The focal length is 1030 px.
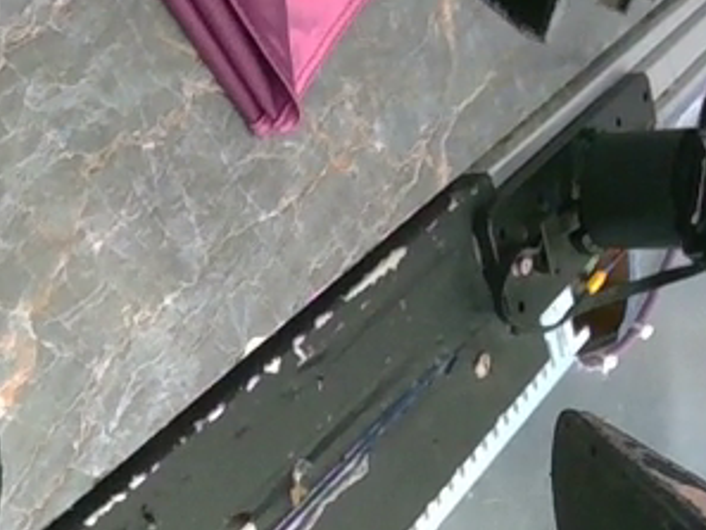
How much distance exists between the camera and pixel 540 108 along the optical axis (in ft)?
1.813

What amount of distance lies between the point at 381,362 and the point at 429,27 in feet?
0.499

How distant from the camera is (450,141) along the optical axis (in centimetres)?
48.5

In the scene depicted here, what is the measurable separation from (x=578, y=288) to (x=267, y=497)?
0.842 ft

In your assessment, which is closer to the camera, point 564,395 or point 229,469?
point 229,469

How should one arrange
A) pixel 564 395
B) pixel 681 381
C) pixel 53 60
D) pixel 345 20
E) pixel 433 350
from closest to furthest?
1. pixel 53 60
2. pixel 345 20
3. pixel 433 350
4. pixel 564 395
5. pixel 681 381

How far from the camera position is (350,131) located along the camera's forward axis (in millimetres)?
428

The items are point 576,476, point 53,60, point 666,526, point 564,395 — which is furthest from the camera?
point 564,395

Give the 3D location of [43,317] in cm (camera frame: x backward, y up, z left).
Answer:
(-31.4, -1.6, 9.6)

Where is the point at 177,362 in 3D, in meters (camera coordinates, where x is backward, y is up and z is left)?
(-0.356, -0.034, 0.062)

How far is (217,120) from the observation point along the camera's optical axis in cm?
36.9

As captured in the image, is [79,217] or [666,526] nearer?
[666,526]

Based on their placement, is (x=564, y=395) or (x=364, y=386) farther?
(x=564, y=395)

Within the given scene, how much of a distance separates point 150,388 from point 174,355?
0.015m

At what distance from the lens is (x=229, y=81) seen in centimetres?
36.9

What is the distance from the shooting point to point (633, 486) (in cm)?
11.5

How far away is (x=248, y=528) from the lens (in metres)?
0.384

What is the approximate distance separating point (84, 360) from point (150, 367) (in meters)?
0.028

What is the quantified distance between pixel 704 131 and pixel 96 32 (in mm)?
315

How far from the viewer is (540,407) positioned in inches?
21.86

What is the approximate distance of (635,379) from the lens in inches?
25.42

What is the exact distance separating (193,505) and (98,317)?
81 millimetres

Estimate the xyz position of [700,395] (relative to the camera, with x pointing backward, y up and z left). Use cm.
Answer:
(-73.0, -9.1, -24.0)
